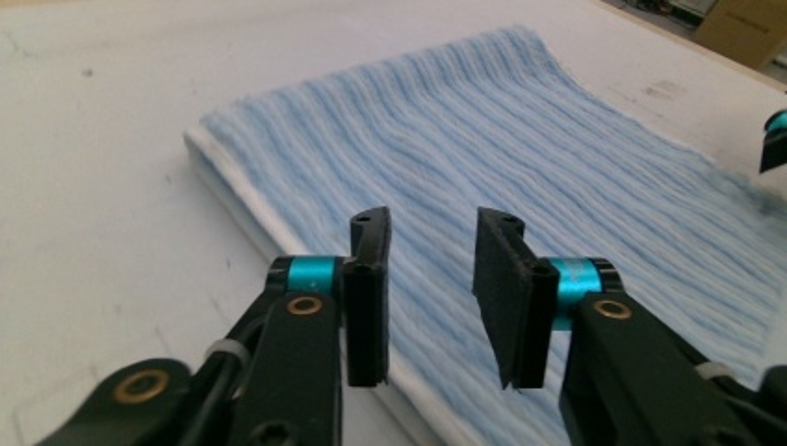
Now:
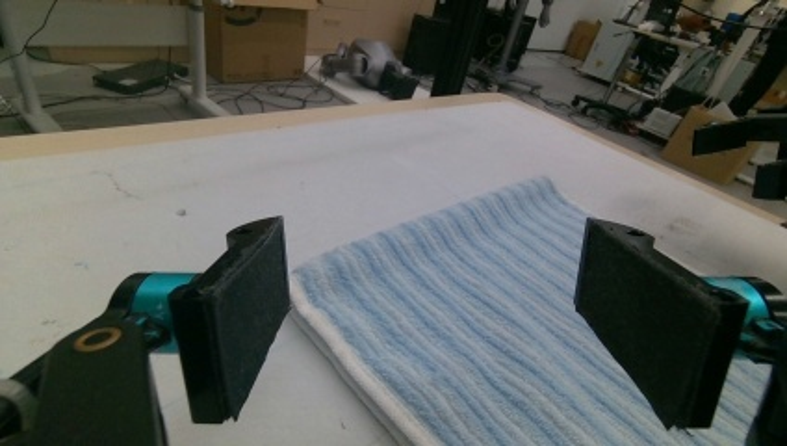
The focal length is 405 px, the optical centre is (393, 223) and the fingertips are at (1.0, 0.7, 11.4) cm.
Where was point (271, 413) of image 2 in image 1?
[156, 254]
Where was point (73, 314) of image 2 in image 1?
out of view
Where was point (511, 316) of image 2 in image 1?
[432, 164]
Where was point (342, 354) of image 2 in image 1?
[246, 195]
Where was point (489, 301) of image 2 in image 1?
[411, 153]
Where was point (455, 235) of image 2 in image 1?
[391, 87]
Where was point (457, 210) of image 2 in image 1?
[399, 61]
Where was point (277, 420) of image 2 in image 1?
[161, 260]
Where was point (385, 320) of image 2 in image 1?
[297, 166]
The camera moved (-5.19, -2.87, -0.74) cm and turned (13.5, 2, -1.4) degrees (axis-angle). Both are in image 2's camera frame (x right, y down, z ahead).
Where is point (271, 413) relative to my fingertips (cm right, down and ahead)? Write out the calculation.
In image 1: (156, 254)
Lens distortion: small
Without the rotation = (156, 254) rotated by (-13.5, -2, 1.4) degrees = (123, 349)
Parallax in x = 123 - 271 = -148 px
Pixels from centre = 123 - 393 = -270 px
Depth = (focal length × move right - pixels from centre × move ahead) / parallax = (405 × (-5.19) - (-270) × (-0.74)) / (-148) = (-2101.95 - 199.8) / (-148) = -2301.75 / (-148) = 15.6 cm
Right of the camera = (x - centre x) × depth / focal length = (271 - 393) × 15.6 / 405 = -4.7 cm
Down from the camera = (y - centre y) × depth / focal length = (413 - 223) × 15.6 / 405 = 7.3 cm
Offset = (right, down, depth) - fingertips = (-4.7, 7.3, 15.6) - (1.0, 0.7, 11.4) = (-5.7, 6.6, 4.2) cm
Between the fingers? no
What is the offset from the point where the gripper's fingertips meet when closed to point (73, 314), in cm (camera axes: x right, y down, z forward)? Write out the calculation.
In image 1: out of view, so can't triangulate
Estimated depth ≈ 17.0 cm
Right of the camera ≈ -13.6 cm
Down from the camera ≈ 3.9 cm
Offset = (right, down, depth) - fingertips = (-13.6, 3.9, 17.0) - (1.0, 0.7, 11.4) = (-14.6, 3.2, 5.6) cm
Between the fingers? no
